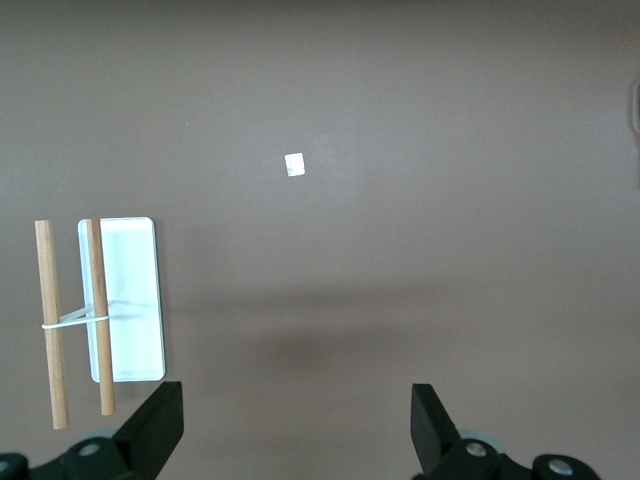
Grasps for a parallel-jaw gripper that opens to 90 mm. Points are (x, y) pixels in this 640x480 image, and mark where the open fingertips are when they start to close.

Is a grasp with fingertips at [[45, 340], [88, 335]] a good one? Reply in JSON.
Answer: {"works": true}

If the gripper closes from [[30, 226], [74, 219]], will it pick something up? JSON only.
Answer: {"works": false, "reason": "off_balance"}

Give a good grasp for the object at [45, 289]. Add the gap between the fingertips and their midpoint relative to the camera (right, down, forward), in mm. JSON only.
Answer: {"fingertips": [[86, 335], [87, 302]], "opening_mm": 40, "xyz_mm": [-281, 89, 457]}

